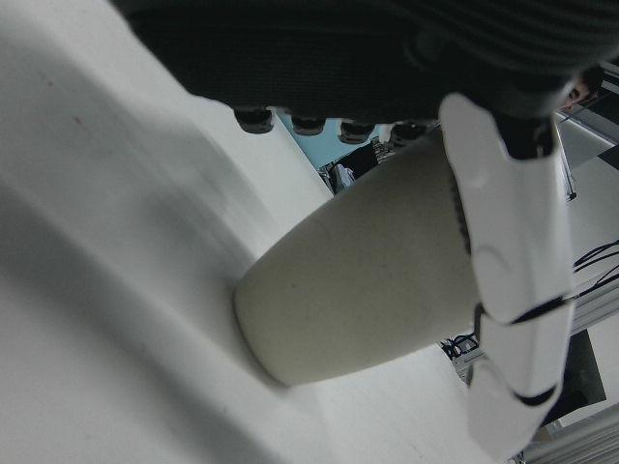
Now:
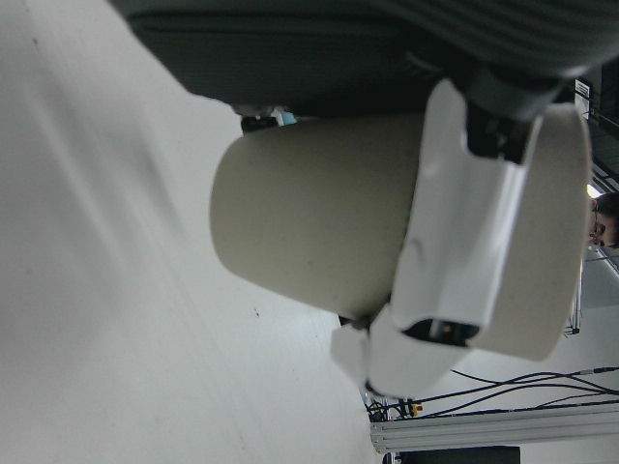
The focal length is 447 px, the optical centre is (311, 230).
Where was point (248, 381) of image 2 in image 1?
[387, 387]
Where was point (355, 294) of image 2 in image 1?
moved
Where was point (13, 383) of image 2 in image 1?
out of view
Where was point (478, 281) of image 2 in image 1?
moved
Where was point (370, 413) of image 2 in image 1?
[447, 352]
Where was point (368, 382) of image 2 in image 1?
on the gripper
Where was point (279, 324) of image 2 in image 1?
hidden
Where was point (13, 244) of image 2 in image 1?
[195, 386]
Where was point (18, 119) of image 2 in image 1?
[118, 228]
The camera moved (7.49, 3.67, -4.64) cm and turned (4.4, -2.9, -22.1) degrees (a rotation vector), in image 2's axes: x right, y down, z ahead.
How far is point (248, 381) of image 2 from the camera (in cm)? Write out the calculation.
In image 1: (387, 387)
Lens distortion: small
Without the rotation = (387, 387) rotated by (-4.4, 2.9, 22.1) degrees = (339, 449)
Disparity in x = 339 - 248 = 91 px
Pixels from centre = 339 - 311 = 28 px
Depth = (focal length * move right - pixels from centre * move ahead) / disparity = (447 * 7.49 - 28 * (-4.64)) / 91 = (3348.03 - (-129.92)) / 91 = 3477.95 / 91 = 38.2 cm
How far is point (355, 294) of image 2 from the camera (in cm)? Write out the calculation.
In image 1: it moved, so can't triangulate
Depth ~ 11.2 cm
